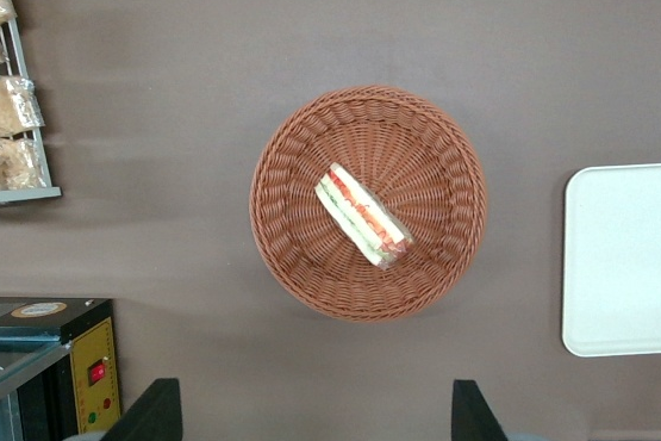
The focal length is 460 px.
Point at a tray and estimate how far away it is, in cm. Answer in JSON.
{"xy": [655, 255], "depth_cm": 62.9}
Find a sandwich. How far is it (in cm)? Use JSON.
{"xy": [365, 213], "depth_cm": 53.2}
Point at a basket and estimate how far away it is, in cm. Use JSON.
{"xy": [291, 246], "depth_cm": 62.0}
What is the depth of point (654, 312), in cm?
64.3
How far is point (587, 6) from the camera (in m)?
0.580
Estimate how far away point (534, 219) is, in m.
0.627
